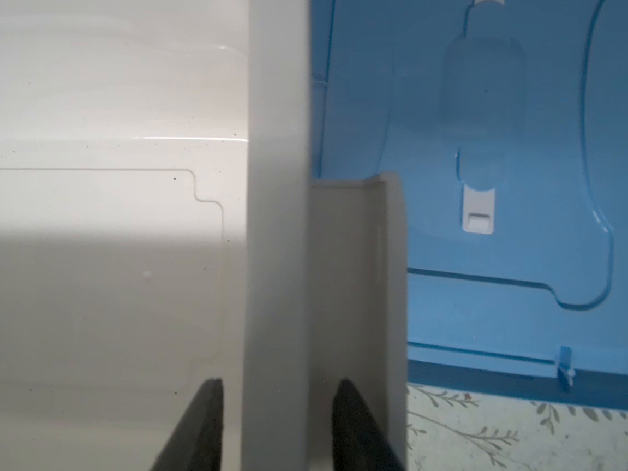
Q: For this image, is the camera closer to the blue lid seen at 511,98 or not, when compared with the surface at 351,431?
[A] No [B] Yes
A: [A]
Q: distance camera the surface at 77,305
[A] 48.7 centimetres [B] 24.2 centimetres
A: [B]
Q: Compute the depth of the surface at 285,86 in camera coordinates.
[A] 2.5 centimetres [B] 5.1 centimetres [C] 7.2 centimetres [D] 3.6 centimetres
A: [C]
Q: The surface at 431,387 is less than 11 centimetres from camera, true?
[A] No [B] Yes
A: [A]
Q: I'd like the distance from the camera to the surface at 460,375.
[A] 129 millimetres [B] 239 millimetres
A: [B]
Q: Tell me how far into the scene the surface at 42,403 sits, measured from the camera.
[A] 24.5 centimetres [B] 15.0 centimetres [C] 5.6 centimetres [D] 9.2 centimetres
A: [A]
